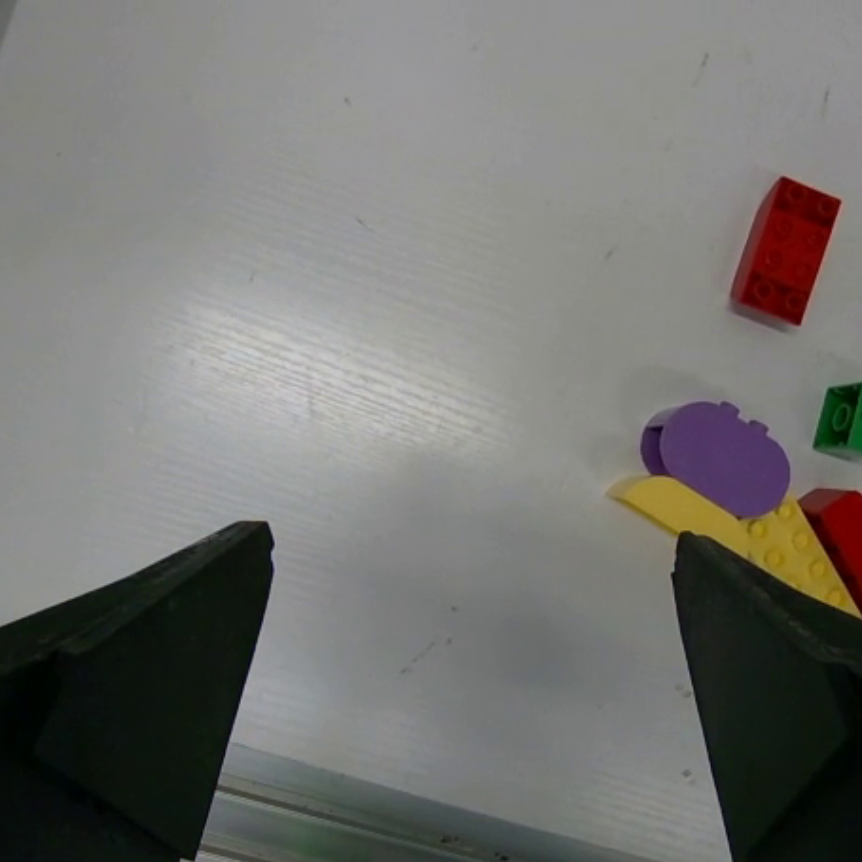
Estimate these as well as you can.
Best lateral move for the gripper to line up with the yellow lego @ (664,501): right.
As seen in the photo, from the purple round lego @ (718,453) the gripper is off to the left.
